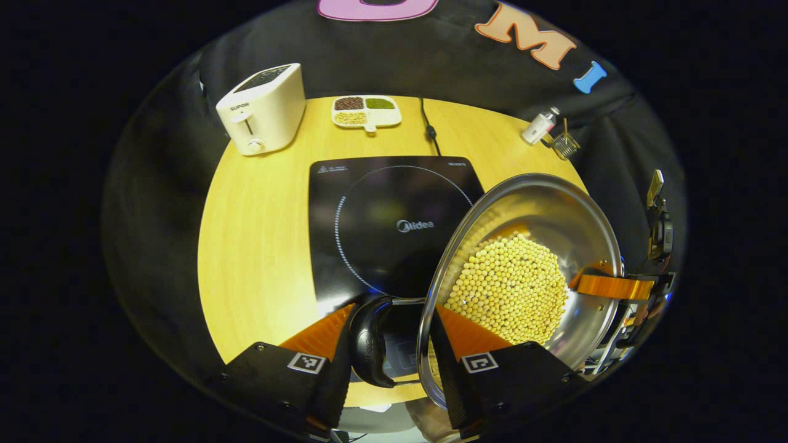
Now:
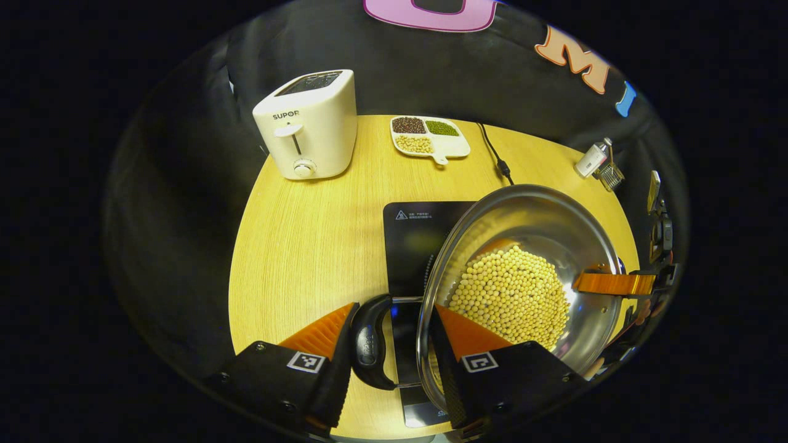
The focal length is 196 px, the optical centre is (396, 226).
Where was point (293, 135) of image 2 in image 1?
[245, 120]
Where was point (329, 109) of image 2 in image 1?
[275, 98]
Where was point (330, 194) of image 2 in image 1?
[277, 164]
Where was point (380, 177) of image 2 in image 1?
[317, 147]
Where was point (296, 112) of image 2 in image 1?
[247, 104]
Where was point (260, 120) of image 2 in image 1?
[221, 112]
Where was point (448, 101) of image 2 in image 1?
[388, 80]
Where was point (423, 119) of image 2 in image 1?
[364, 97]
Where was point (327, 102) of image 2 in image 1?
[273, 93]
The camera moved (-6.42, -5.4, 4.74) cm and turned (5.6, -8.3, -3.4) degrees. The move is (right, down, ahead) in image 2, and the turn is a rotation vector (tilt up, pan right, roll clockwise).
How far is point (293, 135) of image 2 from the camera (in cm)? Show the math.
In image 1: (245, 120)
Lens distortion: too large to triangulate
Depth ≈ 20.3 cm
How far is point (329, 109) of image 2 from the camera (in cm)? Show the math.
In image 1: (275, 98)
Lens distortion: too large to triangulate
Depth ≈ 19.7 cm
